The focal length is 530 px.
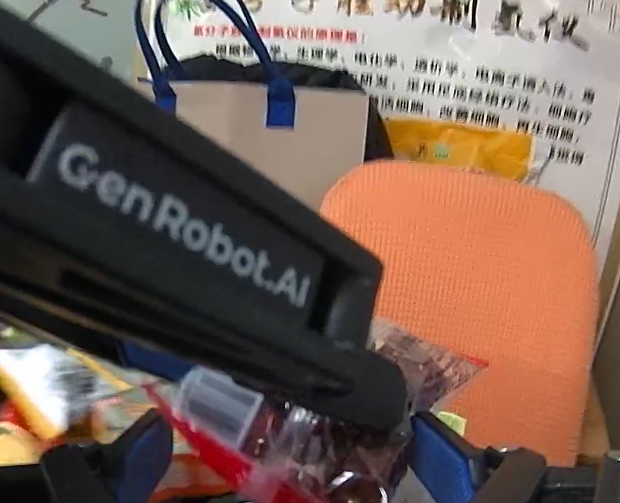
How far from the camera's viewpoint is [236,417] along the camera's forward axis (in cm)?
13.5

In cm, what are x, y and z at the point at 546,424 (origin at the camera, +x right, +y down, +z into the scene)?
(27.7, 19.7, 55.2)

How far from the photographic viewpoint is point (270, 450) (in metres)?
0.13

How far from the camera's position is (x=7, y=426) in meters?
0.22

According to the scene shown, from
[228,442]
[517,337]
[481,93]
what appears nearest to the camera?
[228,442]

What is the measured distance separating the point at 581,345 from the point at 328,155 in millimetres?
412

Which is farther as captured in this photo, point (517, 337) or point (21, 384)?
point (517, 337)

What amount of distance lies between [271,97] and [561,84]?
481 mm

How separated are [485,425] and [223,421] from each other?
516 mm

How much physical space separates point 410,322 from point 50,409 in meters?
0.44

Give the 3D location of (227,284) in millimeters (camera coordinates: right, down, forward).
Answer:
(-10, 4, 64)

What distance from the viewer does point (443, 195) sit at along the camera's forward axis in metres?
0.60

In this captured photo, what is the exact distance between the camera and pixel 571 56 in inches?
30.05

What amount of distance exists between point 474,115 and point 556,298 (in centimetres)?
40.8

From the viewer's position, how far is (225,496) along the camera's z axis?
0.17 metres

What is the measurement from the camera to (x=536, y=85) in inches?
31.60

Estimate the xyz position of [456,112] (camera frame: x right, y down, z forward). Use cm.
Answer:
(24.9, -23.9, 86.4)

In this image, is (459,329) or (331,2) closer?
(459,329)

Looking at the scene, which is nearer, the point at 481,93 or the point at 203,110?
the point at 203,110

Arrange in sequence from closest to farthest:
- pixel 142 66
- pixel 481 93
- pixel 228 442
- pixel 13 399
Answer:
pixel 228 442
pixel 13 399
pixel 481 93
pixel 142 66

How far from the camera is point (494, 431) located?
56.7cm

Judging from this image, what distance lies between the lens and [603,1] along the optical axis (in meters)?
0.71

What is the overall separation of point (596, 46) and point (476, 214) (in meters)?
0.44
